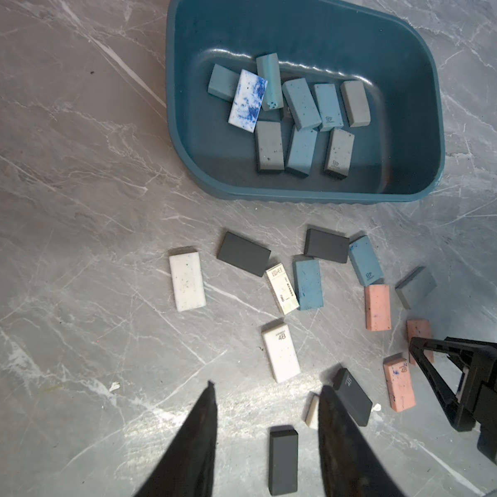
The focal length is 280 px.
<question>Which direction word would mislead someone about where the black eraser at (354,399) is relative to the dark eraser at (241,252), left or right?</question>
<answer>Left</answer>
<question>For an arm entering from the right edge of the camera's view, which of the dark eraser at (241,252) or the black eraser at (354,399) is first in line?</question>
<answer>The black eraser</answer>
